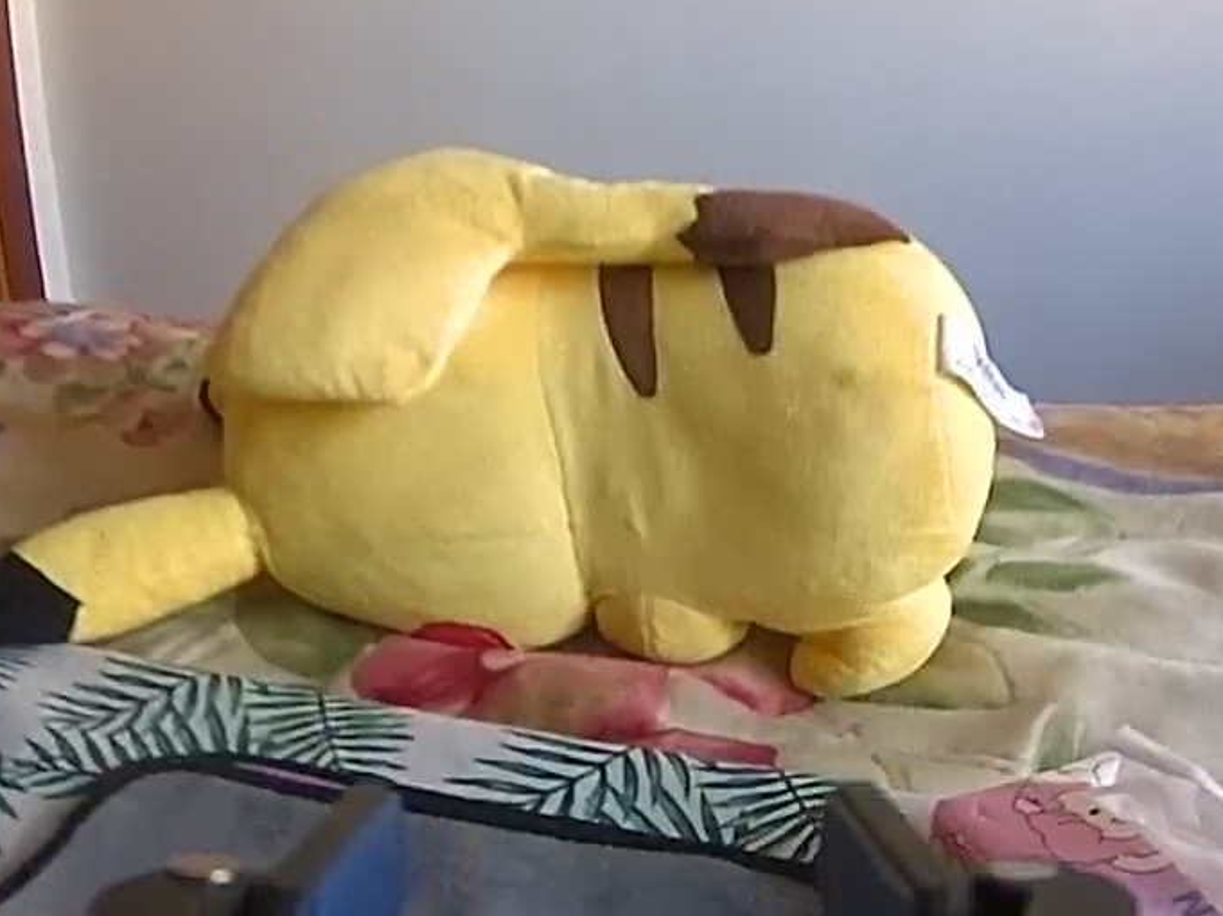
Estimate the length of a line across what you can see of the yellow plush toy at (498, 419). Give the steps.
Physical span ~ 22.1 cm
Edge pixels: (485, 627), (515, 161)
Apparent span = sqrt((515 - 485)**2 + (627 - 161)**2) = 467 px
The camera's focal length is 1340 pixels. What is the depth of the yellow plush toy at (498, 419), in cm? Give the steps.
Distance from the camera = focal length * physical span / apparent span = 1340 * 22.1 / 467 = 63.4 cm
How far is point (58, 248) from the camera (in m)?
1.917
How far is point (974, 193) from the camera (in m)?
1.514
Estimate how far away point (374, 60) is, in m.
1.662
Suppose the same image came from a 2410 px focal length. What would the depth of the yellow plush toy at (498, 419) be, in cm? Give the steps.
Distance from the camera = focal length * physical span / apparent span = 2410 * 22.1 / 467 = 114.0 cm
